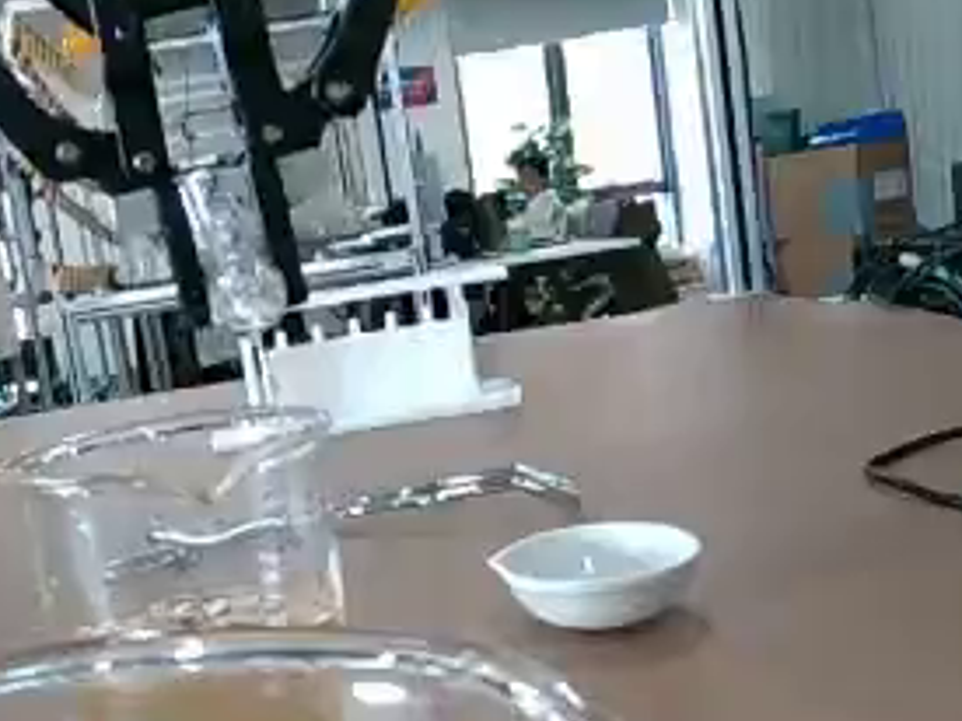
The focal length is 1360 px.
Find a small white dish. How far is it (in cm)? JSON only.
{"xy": [610, 575], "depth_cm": 44.9}
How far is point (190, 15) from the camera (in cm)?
31.4
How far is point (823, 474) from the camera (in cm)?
61.1
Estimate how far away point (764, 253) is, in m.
1.488
